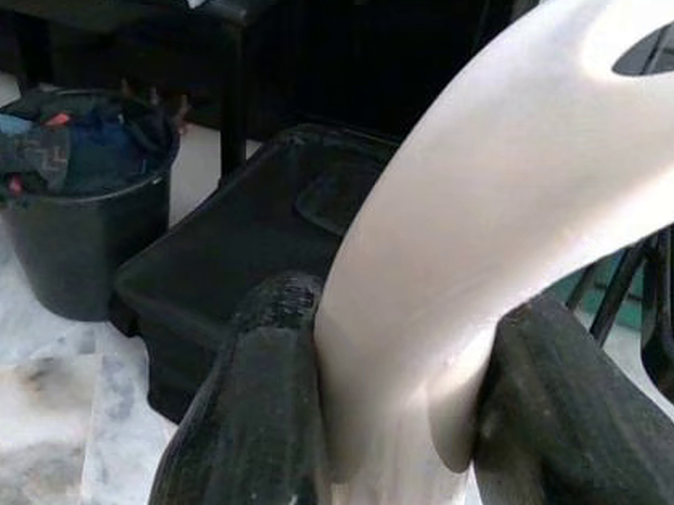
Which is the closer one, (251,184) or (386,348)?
(386,348)

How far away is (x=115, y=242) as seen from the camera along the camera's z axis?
0.894 metres

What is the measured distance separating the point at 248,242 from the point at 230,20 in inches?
11.66

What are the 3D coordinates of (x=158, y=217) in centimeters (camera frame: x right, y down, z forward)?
(-26.5, -5.2, 94.5)

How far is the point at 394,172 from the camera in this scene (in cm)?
6.5

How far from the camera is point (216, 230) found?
0.864m

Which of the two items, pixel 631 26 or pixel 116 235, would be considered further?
pixel 116 235

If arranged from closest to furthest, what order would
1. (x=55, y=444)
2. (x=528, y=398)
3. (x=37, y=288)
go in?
(x=528, y=398)
(x=55, y=444)
(x=37, y=288)

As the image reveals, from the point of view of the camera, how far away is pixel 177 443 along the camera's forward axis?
0.064 meters

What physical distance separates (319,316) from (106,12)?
0.929 m

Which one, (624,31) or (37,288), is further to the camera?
(37,288)

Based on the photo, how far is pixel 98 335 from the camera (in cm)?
98.6

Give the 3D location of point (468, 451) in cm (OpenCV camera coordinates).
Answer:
(1.7, 2.5, 8.1)

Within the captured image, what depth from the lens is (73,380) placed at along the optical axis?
92.0 centimetres

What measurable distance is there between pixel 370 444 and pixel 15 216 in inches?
35.16

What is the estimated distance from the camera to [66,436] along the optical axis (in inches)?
33.66

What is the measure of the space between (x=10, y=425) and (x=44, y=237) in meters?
0.266

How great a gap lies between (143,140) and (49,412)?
41.9 centimetres

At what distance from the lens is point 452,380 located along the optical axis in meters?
0.068

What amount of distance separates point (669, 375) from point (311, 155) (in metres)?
0.623

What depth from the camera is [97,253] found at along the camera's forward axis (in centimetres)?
89.3

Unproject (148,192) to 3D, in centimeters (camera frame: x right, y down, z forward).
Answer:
(-26.1, -8.4, 88.2)

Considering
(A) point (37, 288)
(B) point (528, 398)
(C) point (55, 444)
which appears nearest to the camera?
(B) point (528, 398)
